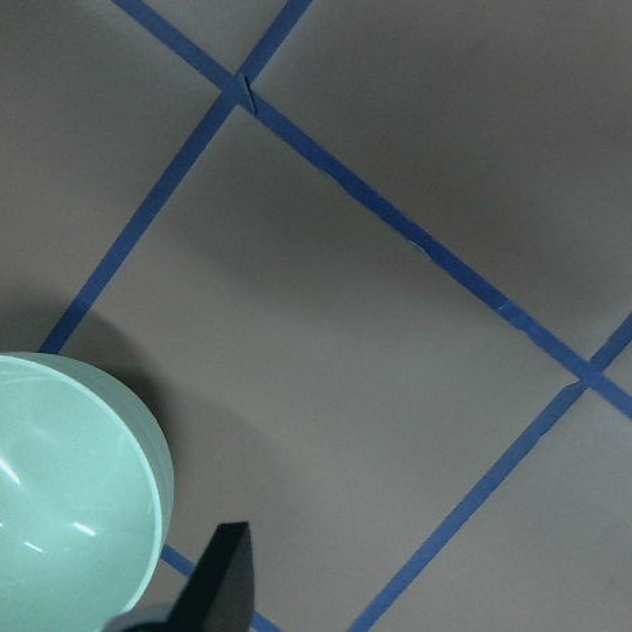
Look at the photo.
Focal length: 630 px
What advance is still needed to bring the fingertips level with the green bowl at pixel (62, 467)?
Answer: 185 millimeters
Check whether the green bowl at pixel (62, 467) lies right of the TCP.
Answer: nope
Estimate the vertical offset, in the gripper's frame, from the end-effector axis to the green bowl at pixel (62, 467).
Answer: down: 53 millimeters
